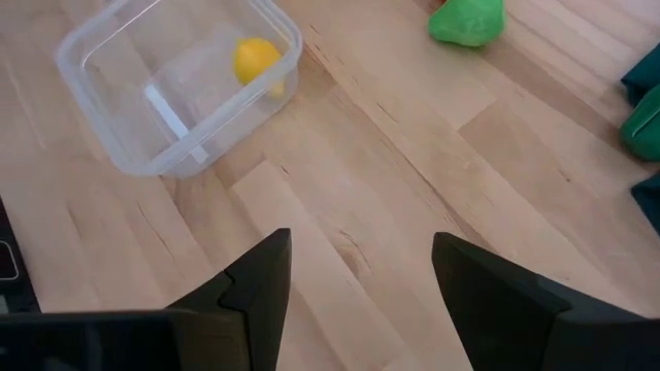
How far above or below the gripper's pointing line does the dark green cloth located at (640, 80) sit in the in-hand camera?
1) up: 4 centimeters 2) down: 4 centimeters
1
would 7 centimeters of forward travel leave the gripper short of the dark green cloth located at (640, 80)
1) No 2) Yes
2
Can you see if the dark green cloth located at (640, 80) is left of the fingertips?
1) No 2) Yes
1
